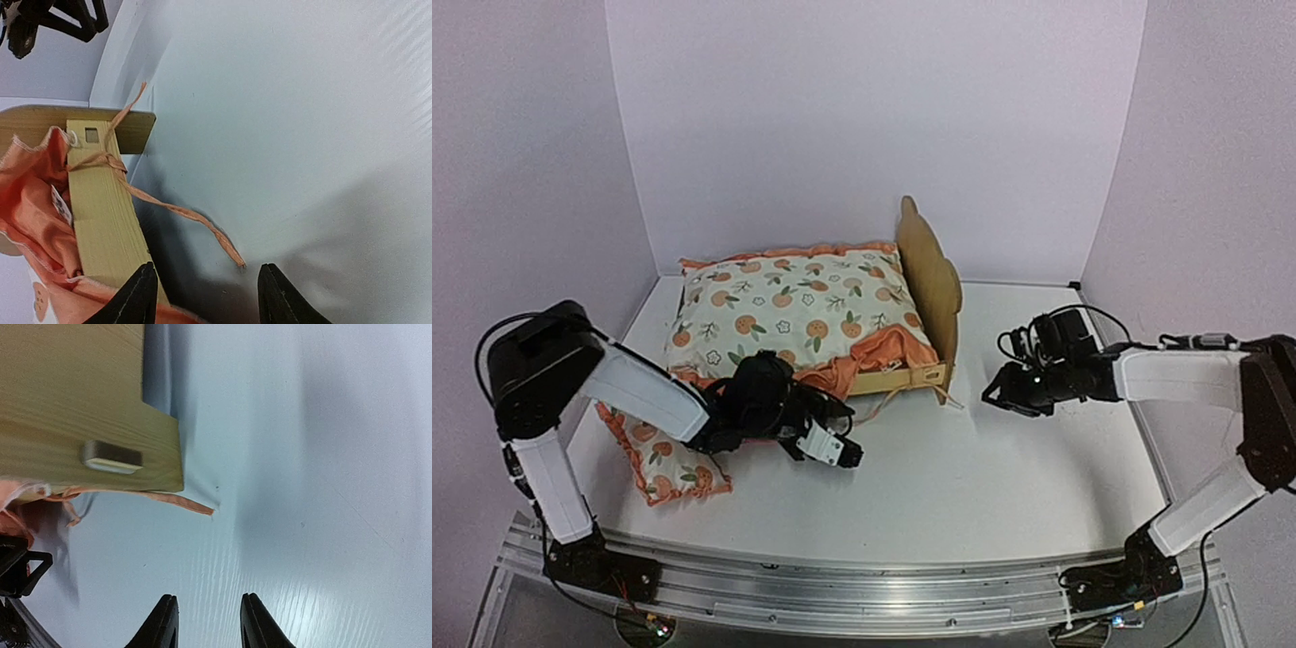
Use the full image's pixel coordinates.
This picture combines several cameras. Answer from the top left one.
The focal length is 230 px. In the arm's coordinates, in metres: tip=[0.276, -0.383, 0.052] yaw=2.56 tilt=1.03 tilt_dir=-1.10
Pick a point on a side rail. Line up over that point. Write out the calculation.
Side rail: at (104, 216)
Spot straight below the gripper: (273, 252)
Offset right in the picture: about -0.098 m
Offset up in the picture: about 0.009 m
Picture right, in the arm's axes = (cos(yaw), sin(yaw)) = (cos(2.56), sin(2.56)) = (-0.836, 0.549)
Picture up, in the arm's axes = (-sin(yaw), cos(yaw)) = (-0.549, -0.836)
Move = offset right * picture right + offset up * picture up = -0.098 * (-0.836, 0.549) + 0.009 * (-0.549, -0.836) = (0.077, -0.061) m
Goal = tip + move = (0.276, -0.383) + (0.077, -0.061) = (0.353, -0.444) m
Length of the move = sqrt(0.077^2 + (-0.061)^2) = 0.098 m
Lined up before the move (within 0.02 m)? 0.098 >= 0.02, so no
